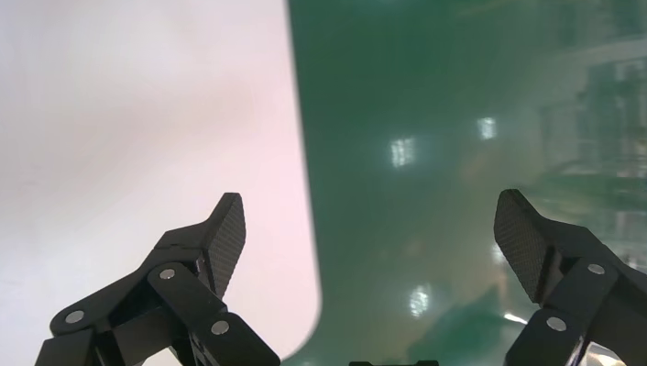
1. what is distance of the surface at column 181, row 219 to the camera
32.8 centimeters
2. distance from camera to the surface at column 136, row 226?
30.7 centimeters
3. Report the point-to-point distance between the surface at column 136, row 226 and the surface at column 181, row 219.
3.4 centimeters
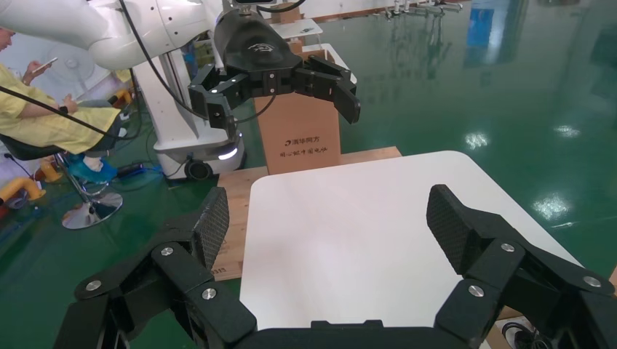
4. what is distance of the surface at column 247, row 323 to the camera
7.3 centimeters
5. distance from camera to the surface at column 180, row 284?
8.4 centimeters
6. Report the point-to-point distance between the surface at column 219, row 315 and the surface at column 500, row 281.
7.2 centimeters
